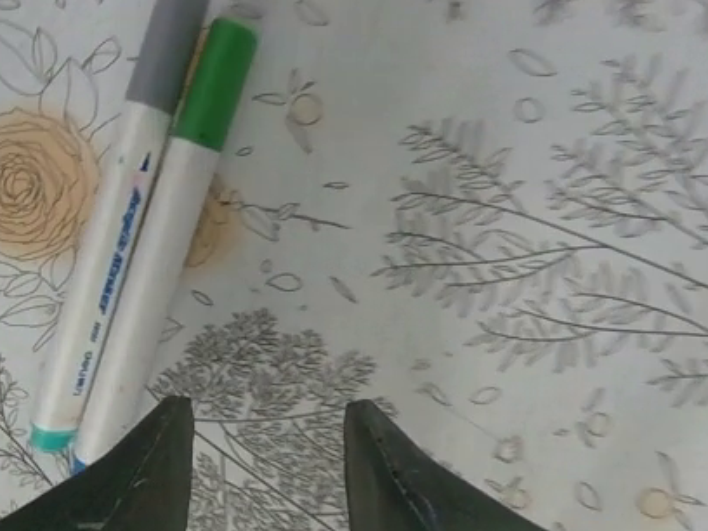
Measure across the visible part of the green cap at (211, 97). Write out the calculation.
Real span ~ 3.0 cm
Edges: (196, 142), (238, 22)
Apparent span = sqrt((238 - 196)**2 + (142 - 22)**2) = 127 px
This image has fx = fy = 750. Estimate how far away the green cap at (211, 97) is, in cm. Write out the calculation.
Distance from the camera = focal length * real span / apparent span = 750 * 3.0 / 127 = 17.7 cm
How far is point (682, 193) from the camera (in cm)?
18.6
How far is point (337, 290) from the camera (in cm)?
19.5
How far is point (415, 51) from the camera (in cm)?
18.6
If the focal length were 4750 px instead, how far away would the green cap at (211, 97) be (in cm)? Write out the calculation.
Distance from the camera = focal length * real span / apparent span = 4750 * 3.0 / 127 = 112.2 cm
